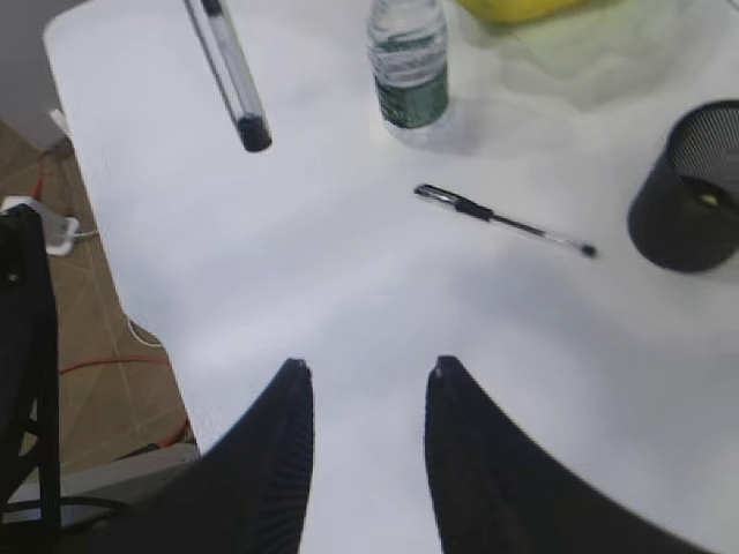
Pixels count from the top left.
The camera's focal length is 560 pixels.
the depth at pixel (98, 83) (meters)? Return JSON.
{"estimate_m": 0.617}
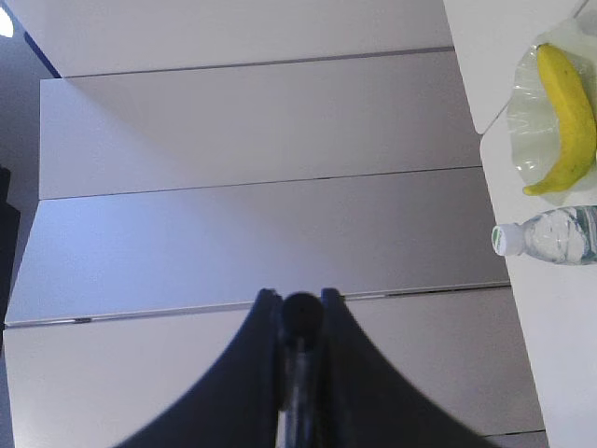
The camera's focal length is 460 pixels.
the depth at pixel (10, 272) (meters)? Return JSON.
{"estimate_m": 2.657}
